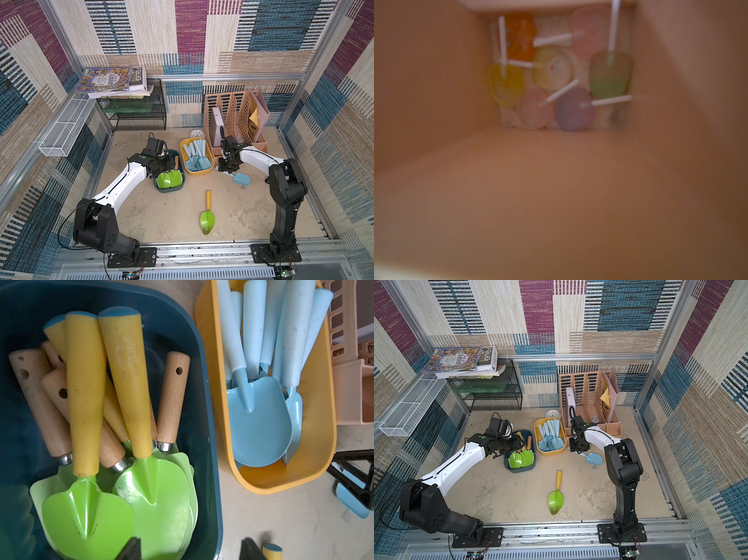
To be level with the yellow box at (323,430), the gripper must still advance 7 in.
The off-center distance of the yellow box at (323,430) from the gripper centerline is 6 in to the right.
